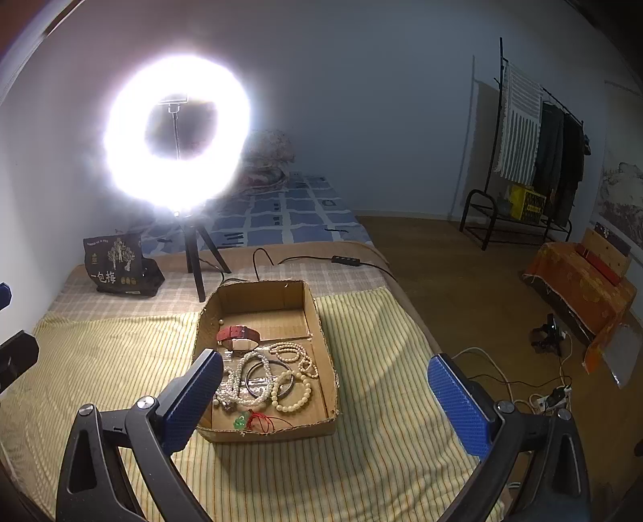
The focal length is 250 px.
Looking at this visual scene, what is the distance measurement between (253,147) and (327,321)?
949mm

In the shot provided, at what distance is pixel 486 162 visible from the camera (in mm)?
1655

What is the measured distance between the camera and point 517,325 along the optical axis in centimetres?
88.8

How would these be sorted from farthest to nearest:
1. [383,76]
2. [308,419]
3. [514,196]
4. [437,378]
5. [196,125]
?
[514,196] → [383,76] → [196,125] → [308,419] → [437,378]

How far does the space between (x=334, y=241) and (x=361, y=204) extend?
119.6 centimetres

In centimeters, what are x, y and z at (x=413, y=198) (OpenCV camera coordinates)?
(72.1, -65.5, 183.1)

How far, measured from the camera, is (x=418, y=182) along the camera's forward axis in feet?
5.771

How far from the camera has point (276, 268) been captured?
1.889 ft

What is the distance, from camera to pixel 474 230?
1758 mm

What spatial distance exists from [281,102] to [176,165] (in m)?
1.338

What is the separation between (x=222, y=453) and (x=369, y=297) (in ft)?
1.246

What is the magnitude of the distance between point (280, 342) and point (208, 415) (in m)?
0.168

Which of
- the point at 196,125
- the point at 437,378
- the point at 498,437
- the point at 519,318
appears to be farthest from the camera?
the point at 519,318

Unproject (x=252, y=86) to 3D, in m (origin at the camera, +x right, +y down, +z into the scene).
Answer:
(-0.464, -1.263, 1.205)

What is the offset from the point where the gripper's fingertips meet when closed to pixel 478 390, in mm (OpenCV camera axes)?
(57, 5, -56)

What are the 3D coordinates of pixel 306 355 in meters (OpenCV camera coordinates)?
(-0.027, 0.116, 0.361)

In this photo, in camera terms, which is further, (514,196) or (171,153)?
(514,196)

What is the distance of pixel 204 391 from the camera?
3.42 inches

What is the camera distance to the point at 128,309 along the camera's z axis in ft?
1.372

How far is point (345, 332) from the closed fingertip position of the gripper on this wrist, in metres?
0.289

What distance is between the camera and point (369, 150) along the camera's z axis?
5.178 ft

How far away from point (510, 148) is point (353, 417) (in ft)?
6.383

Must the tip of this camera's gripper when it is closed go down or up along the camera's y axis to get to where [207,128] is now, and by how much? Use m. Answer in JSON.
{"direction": "up", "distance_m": 0.298}

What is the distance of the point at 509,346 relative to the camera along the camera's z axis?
2.585 ft

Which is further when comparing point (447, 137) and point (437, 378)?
point (447, 137)

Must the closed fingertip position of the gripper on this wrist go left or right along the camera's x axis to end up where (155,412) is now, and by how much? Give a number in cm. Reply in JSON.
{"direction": "left", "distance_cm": 5.7}

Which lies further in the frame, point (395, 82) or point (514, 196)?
point (514, 196)
